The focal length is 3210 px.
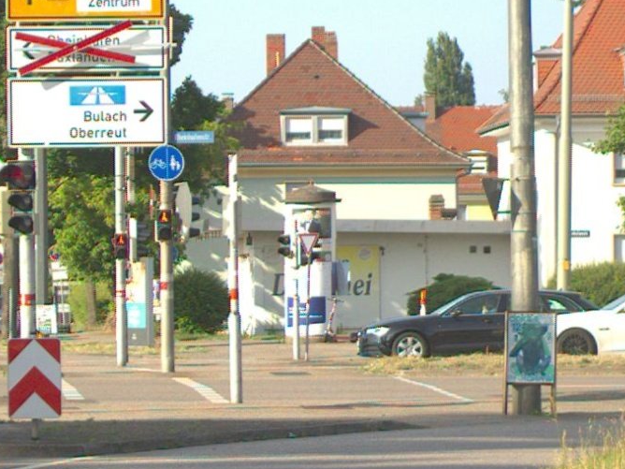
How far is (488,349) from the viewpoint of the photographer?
55.2 m

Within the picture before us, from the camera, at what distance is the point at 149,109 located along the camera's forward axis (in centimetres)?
3956

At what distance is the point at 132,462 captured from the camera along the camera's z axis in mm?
28686

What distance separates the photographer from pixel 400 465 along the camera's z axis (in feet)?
94.6
